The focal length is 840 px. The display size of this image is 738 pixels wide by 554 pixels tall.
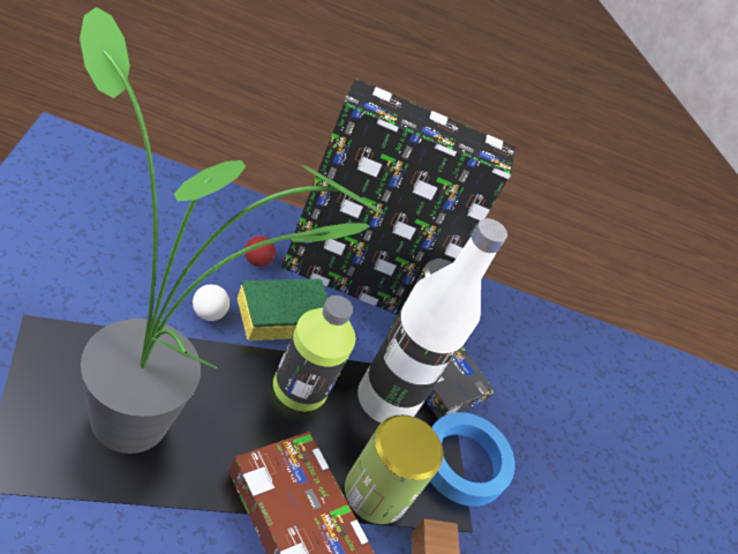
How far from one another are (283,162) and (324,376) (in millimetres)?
1657

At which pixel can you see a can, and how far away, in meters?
(393, 469), 0.829 meters

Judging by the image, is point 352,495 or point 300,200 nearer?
point 352,495

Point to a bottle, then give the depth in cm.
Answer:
(315,356), 89.2 cm

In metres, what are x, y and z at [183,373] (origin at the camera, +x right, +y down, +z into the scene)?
(-0.182, 0.094, 0.829)

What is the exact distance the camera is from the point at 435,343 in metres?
0.878

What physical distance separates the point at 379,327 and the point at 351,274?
79 millimetres

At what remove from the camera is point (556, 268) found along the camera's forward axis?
2.593 metres

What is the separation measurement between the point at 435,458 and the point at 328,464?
14.2 cm

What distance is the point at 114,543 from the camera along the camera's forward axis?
0.805 m

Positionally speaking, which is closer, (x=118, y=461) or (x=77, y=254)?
(x=118, y=461)

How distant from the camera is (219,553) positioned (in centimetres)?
83.2

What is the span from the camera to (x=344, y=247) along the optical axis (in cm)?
105.1

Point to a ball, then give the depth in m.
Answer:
(211, 302), 0.979 m

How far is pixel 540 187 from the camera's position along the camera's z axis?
111.80 inches

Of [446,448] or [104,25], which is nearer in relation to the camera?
[104,25]

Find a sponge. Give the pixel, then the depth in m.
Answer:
[277,306], 1.012 m

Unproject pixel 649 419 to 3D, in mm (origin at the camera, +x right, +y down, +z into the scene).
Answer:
(379, 192, 1140)

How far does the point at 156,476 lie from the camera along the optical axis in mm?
860

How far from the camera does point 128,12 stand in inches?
107.45

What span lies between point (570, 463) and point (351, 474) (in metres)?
0.305
